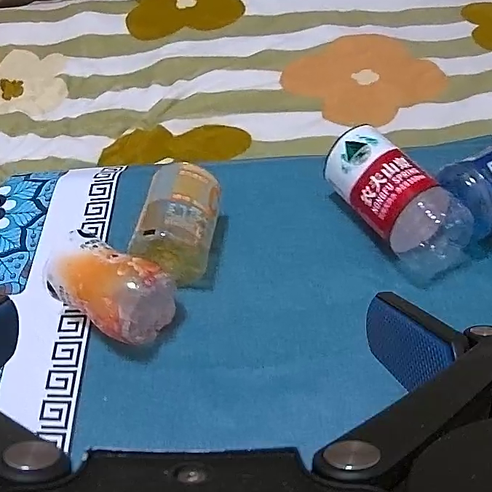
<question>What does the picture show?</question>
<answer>A robot gripper faces several plastic bottles lying on a blue cloth, with a striped, flowered fabric behind them.</answer>
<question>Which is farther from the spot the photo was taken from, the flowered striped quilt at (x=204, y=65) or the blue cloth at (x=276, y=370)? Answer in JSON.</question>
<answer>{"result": "flowered striped quilt"}</answer>
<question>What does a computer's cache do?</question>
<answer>It keeps frequently used data close at hand so it can be accessed faster.</answer>
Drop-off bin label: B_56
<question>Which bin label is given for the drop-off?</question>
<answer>The drop-off bin label is B_56.</answer>
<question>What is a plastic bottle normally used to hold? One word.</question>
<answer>Liquid</answer>
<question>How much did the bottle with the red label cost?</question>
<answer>The photo can't tell me what it cost.</answer>
